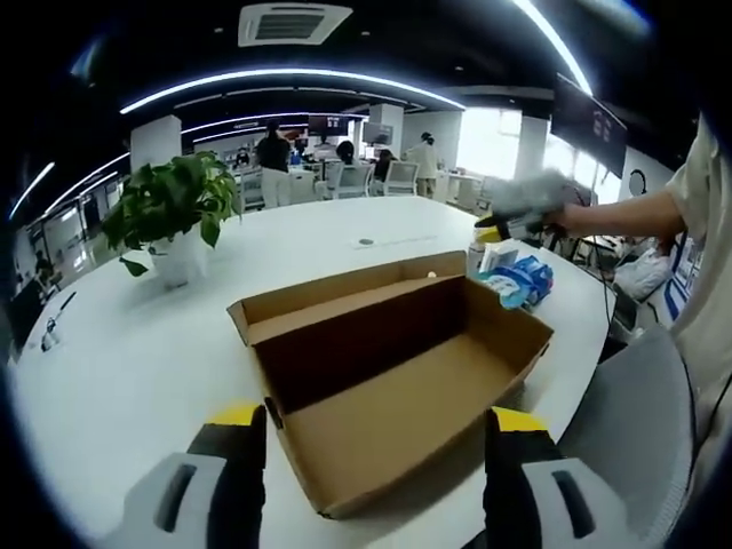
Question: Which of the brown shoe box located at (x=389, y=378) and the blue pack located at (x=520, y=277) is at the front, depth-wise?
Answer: The brown shoe box.

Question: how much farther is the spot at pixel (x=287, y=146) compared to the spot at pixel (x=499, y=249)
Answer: 1682mm.

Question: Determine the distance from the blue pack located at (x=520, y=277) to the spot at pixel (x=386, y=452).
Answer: 419mm.

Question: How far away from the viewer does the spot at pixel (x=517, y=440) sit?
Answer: 74mm.

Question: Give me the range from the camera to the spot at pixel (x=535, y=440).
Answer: 71mm.

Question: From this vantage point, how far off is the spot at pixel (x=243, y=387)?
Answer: 248mm.

